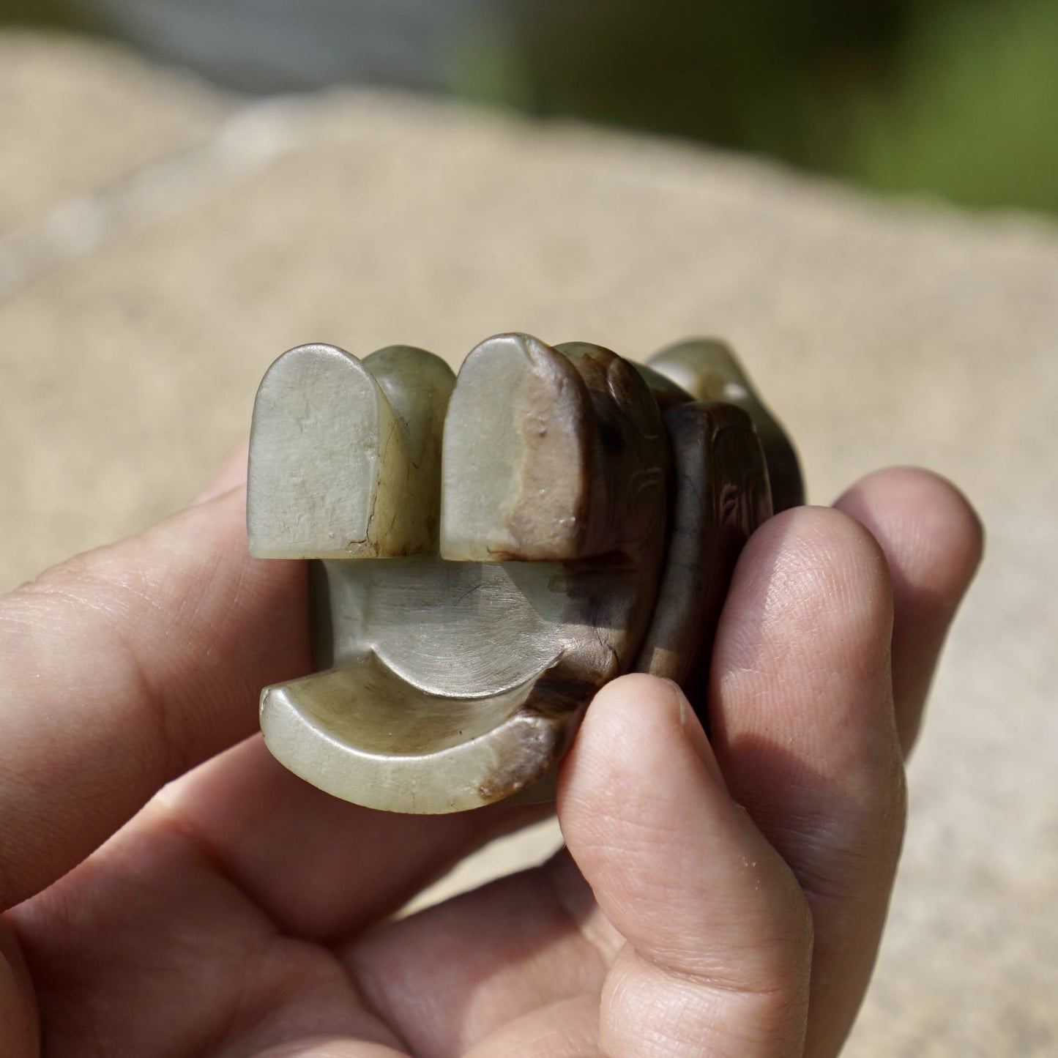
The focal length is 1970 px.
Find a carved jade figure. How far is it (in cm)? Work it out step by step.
Position in the image: (496, 550)
Opposite edges: (263, 694), (750, 394)
Span in the image = sqrt((750 - 263)^2 + (694 - 394)^2) = 572 px
True span: about 4.7 cm
Distance = focal length * true span / span in the image = 1970 * 4.7 / 572 = 16.2 cm
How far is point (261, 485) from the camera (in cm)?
16.5
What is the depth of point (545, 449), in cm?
15.4
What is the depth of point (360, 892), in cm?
19.7
